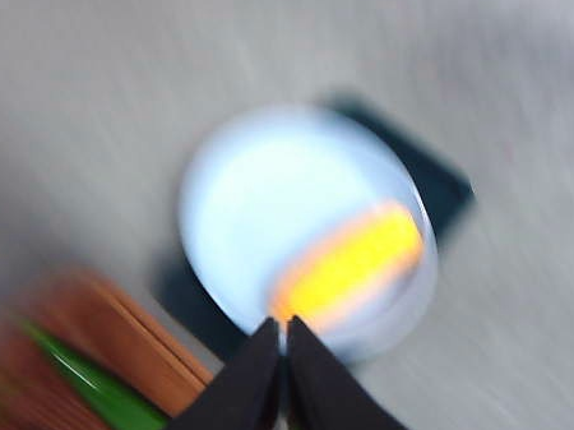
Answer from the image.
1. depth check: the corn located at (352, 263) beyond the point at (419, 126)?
Nope.
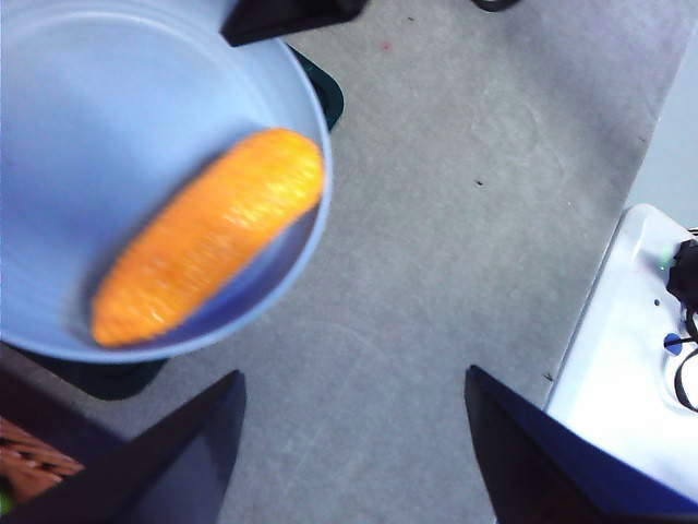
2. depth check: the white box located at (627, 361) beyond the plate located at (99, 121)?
Yep.
